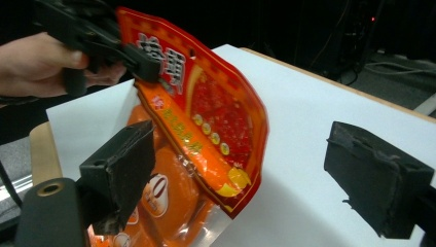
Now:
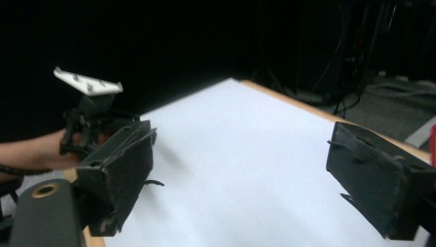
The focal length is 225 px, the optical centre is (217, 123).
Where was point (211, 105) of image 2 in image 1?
hidden
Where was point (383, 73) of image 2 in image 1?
[381, 51]
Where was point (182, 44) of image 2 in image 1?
[173, 10]
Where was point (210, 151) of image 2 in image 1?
hidden
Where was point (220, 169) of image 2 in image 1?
hidden
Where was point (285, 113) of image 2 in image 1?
[290, 80]
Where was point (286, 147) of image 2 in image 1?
[293, 116]
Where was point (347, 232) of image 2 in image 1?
hidden
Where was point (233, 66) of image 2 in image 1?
[228, 38]
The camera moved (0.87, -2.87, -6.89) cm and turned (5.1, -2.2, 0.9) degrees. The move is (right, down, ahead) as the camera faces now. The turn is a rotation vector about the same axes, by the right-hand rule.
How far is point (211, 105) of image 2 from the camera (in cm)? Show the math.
In image 1: hidden, so can't triangulate
Depth ≈ 63.6 cm
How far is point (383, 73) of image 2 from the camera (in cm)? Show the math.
In image 1: (381, 51)
Lens distortion: small
With the camera's turn undone = (381, 51) rotated by (-5.1, 2.2, -0.9) degrees = (389, 68)
Shift in x = 389 - 383 = 6 px, too small to triangulate
Depth ≈ 196.1 cm
